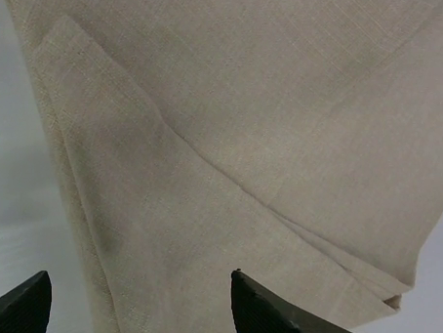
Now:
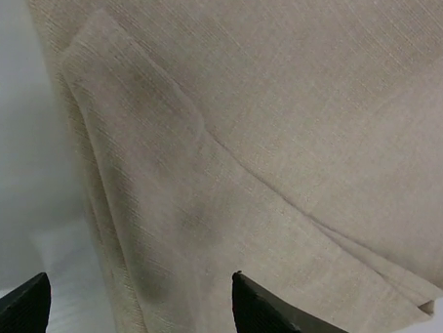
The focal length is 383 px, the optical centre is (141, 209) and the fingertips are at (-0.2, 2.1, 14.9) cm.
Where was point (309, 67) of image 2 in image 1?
[259, 73]
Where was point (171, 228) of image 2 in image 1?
[132, 204]
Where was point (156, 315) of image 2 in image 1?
[121, 285]
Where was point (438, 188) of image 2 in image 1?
[397, 190]
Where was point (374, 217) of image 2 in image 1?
[334, 213]
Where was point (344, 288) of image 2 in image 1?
[307, 278]
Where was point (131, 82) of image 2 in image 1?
[92, 75]
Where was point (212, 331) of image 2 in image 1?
[176, 306]
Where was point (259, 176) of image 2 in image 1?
[217, 166]
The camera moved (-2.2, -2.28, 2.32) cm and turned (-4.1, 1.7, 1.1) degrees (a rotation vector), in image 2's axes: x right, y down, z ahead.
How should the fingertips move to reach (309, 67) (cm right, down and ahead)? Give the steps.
Match in image 1: (259, 73)
Lens distortion: small
Corrected for the turn = (259, 73) rotated by (4.1, -1.7, -1.1) degrees = (247, 40)
Parallax in x = 247 - 309 = -62 px
Pixels from centre = 247 - 141 = 106 px
Depth = (focal length · move right - pixels from centre · move ahead) / parallax = (383 · (-2.2) - 106 · 2.32) / (-62) = (-842.6 - 245.92) / (-62) = -1088.52 / (-62) = 17.6 cm
Right of the camera = (x - centre x) · depth / focal length = (309 - 141) · 17.6 / 383 = 7.7 cm
Down from the camera = (y - centre y) · depth / focal length = (67 - 209) · 17.6 / 383 = -6.5 cm
From the fingertips = (right, down, depth) - fingertips = (7.7, -6.5, 17.6) - (-0.2, 2.1, 14.9) = (7.9, -8.6, 2.7) cm
Would closing now pinch that exact spot? no
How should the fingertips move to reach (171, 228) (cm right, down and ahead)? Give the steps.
Match in image 1: (132, 204)
Lens distortion: small
Corrected for the turn = (132, 204) rotated by (4.1, -1.7, -1.1) degrees = (120, 177)
Parallax in x = 120 - 171 = -51 px
Pixels from centre = 120 - 141 = -21 px
Depth = (focal length · move right - pixels from centre · move ahead) / parallax = (383 · (-2.2) - (-21) · 2.32) / (-51) = (-842.6 - (-48.72)) / (-51) = -793.88 / (-51) = 15.6 cm
Right of the camera = (x - centre x) · depth / focal length = (171 - 141) · 15.6 / 383 = 1.2 cm
Down from the camera = (y - centre y) · depth / focal length = (228 - 209) · 15.6 / 383 = 0.8 cm
From the fingertips = (right, down, depth) - fingertips = (1.2, 0.8, 15.6) - (-0.2, 2.1, 14.9) = (1.4, -1.3, 0.7) cm
Would closing now pinch that exact spot? maybe
